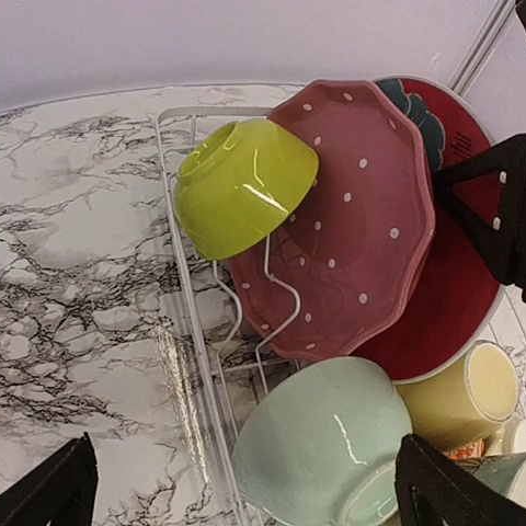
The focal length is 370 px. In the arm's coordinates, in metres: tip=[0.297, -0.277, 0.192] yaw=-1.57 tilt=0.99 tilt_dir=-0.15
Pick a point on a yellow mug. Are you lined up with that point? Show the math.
Yellow mug: pixel (461, 404)
Where the gripper would land if lowered vertically: (193, 468)
Error right in the image ≈ 0.146 m
Error up in the image ≈ 0.023 m
Image right, in the arm's axes = (cos(yaw), sin(yaw)) = (cos(-1.57), sin(-1.57)) = (0.001, -1.000)
Image up, in the arm's axes = (-sin(yaw), cos(yaw)) = (1.000, 0.001)
Move = error right · image right + error up · image up = 0.146 · (0.001, -1.000) + 0.023 · (1.000, 0.001) = (0.023, -0.146) m
Target = tip + move = (0.297, -0.277) + (0.023, -0.146) = (0.320, -0.423) m
Distance to move = √(0.023² + (-0.146)²) = 0.148 m
Lined up (within 0.02 m)? 0.148 ≥ 0.02, so no
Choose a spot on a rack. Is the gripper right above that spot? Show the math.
Rack: pixel (238, 364)
Where the gripper would land if lowered vertically: (193, 468)
Error right in the image ≈ 0.034 m
Error up in the image ≈ 0.087 m
Image right, in the arm's axes = (cos(yaw), sin(yaw)) = (cos(-1.57), sin(-1.57)) = (0.001, -1.000)
Image up, in the arm's axes = (-sin(yaw), cos(yaw)) = (1.000, 0.001)
Move = error right · image right + error up · image up = 0.034 · (0.001, -1.000) + 0.087 · (1.000, 0.001) = (0.087, -0.034) m
Target = tip + move = (0.297, -0.277) + (0.087, -0.034) = (0.384, -0.311) m
Distance to move = √(0.087² + (-0.034)²) = 0.093 m
Lined up (within 0.02 m)? 0.093 ≥ 0.02, so no
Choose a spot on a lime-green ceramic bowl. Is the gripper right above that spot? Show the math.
Lime-green ceramic bowl: pixel (246, 180)
Where the gripper would land if lowered vertically: (193, 468)
Error right in the image ≈ 0.013 m
Error up in the image ≈ 0.154 m
Image right, in the arm's axes = (cos(yaw), sin(yaw)) = (cos(-1.57), sin(-1.57)) = (0.001, -1.000)
Image up, in the arm's axes = (-sin(yaw), cos(yaw)) = (1.000, 0.001)
Move = error right · image right + error up · image up = 0.013 · (0.001, -1.000) + 0.154 · (1.000, 0.001) = (0.154, -0.013) m
Target = tip + move = (0.297, -0.277) + (0.154, -0.013) = (0.451, -0.290) m
Distance to move = √(0.154² + (-0.013)²) = 0.155 m
Lined up (within 0.02 m)? 0.155 ≥ 0.02, so no
